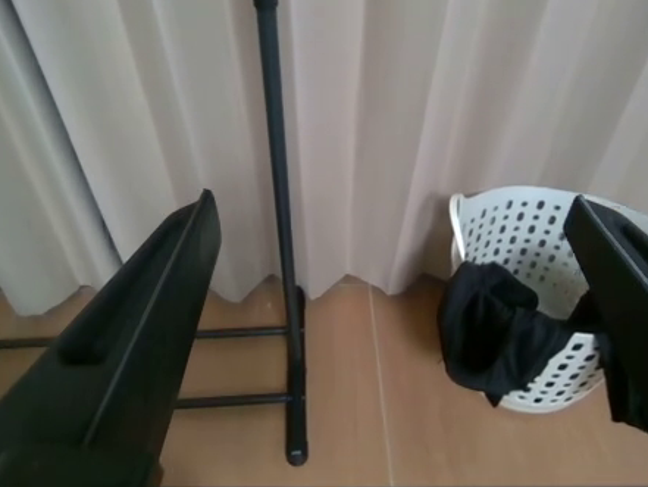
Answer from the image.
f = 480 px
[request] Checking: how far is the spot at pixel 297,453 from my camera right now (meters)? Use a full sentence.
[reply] Seen from the camera, the spot at pixel 297,453 lies at a depth of 0.881 m.
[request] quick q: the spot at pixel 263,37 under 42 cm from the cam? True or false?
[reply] False
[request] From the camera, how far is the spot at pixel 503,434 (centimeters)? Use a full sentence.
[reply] The spot at pixel 503,434 sits 92.4 cm from the camera.
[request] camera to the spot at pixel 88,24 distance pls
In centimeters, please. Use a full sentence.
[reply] Along the camera's viewing axis, the spot at pixel 88,24 is 71.0 cm out.
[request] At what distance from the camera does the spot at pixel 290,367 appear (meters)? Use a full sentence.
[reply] From the viewpoint of this photo, the spot at pixel 290,367 is 1.013 m away.
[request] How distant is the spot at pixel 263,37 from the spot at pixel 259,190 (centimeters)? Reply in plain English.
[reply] Straight-line distance, the spot at pixel 259,190 to the spot at pixel 263,37: 47.8 cm.
